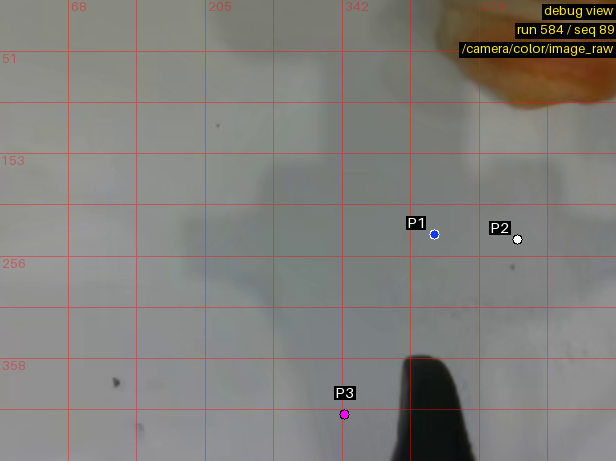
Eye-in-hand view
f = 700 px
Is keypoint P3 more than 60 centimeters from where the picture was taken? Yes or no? No.
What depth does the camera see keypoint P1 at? 25.1 centimeters.
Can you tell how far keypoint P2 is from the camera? 24.9 centimeters.
